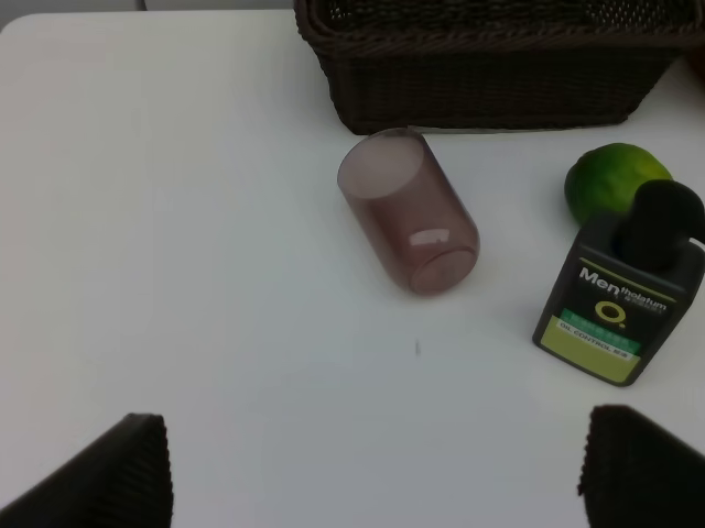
(1) Which is at less depth: the green fruit at column 611, row 177 or the dark green bottle at column 618, row 315?
[a] the green fruit
[b] the dark green bottle
Solution: [b]
(2) Which is closest to the camera between the dark basket at column 496, row 84 and the mauve cup at column 408, row 216?
[a] the dark basket
[b] the mauve cup
Solution: [b]
(3) Tell me how far into the scene the point at column 1, row 89 sits, measured from the camera.
[a] 55.6 cm
[b] 190.7 cm
[c] 103.0 cm
Solution: [a]
(4) Along the viewing direction, how far away is the point at column 264, row 124?
[a] 26.8 cm
[b] 53.8 cm
[c] 13.3 cm
Solution: [b]
(5) distance from the dark basket at column 496, row 84 to the green fruit at column 611, row 177?
[a] 10.9 cm
[b] 23.7 cm
Solution: [a]
(6) how far apart the dark green bottle at column 618, row 315 and the mauve cup at column 408, row 216
[a] 13.2 cm
[b] 26.3 cm
Solution: [a]
(7) How far off is the point at column 600, row 310 from whoever took this picture?
[a] 16.9 cm
[b] 8.0 cm
[c] 35.7 cm
Solution: [c]
(8) Next, the distance between the point at column 220, row 301 and the point at column 1, row 89.
[a] 13.9 cm
[b] 29.0 cm
[c] 6.6 cm
[d] 3.2 cm
Solution: [b]
